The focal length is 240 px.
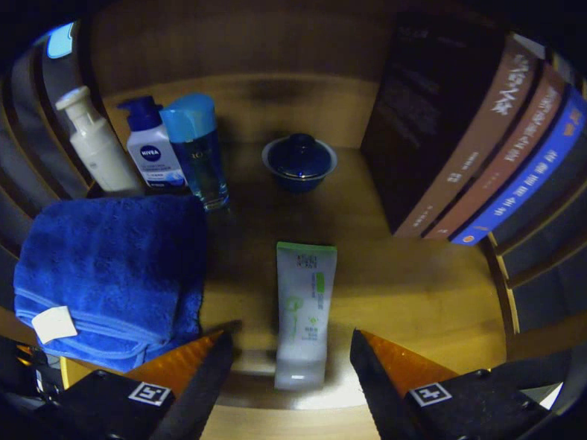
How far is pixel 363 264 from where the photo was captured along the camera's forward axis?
0.225m

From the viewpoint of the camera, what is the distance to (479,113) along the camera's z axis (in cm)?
10.6

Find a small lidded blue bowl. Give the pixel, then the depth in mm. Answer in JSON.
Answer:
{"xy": [299, 161], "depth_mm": 232}

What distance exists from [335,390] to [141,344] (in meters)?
0.156

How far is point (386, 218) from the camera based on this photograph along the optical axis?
0.263 metres

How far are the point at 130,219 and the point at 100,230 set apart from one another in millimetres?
31

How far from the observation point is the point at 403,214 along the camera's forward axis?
0.744ft

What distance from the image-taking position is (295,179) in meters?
0.231

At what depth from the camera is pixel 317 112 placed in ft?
0.922

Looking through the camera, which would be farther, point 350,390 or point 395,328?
point 395,328

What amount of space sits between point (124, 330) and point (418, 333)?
24.2 centimetres

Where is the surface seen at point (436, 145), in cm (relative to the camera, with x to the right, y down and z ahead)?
(11.1, -7.0, 16.1)

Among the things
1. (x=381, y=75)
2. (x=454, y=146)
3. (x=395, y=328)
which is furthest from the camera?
(x=381, y=75)

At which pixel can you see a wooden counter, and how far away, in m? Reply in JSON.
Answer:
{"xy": [409, 278], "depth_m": 0.216}

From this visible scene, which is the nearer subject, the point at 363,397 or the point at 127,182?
the point at 363,397

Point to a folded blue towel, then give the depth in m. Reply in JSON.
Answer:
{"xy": [110, 270], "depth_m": 0.137}

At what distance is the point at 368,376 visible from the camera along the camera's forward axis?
0.322ft

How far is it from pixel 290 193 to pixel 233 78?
0.175 metres

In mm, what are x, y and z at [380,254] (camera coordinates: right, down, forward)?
(88, 39, 233)

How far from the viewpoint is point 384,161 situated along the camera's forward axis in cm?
26.4
